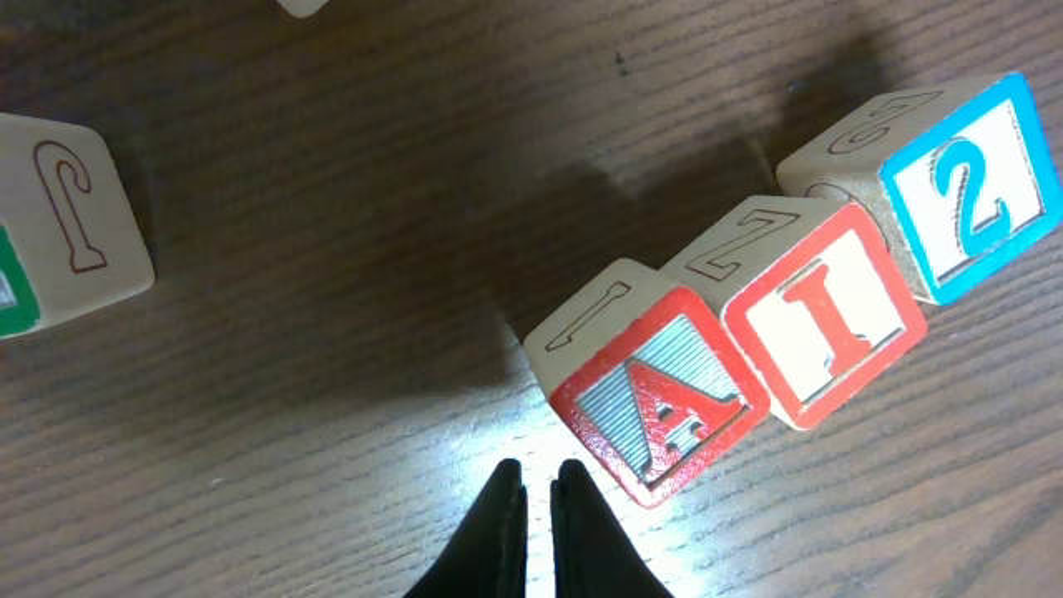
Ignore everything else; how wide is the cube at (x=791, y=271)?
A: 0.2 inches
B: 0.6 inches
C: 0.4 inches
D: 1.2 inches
D
